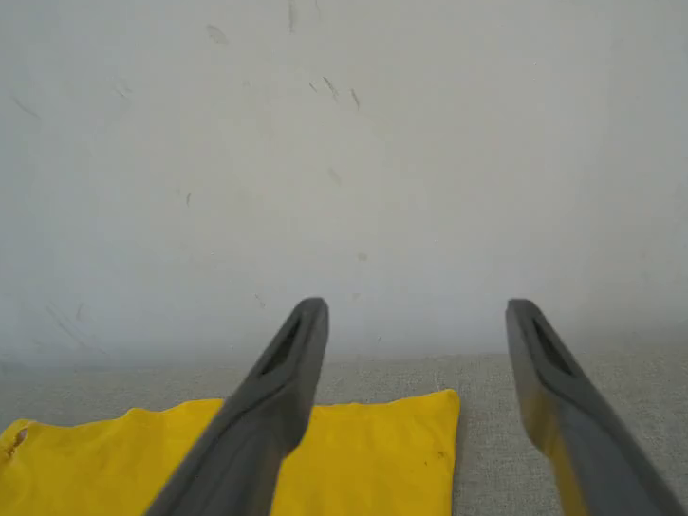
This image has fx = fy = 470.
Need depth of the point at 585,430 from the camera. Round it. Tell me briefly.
The point at 585,430 sits 7 centimetres from the camera.

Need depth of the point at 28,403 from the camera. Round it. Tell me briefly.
The point at 28,403 sits 46 centimetres from the camera.

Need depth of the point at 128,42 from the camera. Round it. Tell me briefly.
The point at 128,42 sits 39 centimetres from the camera.

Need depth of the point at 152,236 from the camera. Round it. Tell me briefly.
The point at 152,236 sits 50 centimetres from the camera.

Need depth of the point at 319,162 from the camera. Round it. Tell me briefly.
The point at 319,162 sits 41 centimetres from the camera.

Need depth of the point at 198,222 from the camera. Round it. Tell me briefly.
The point at 198,222 sits 48 centimetres from the camera.

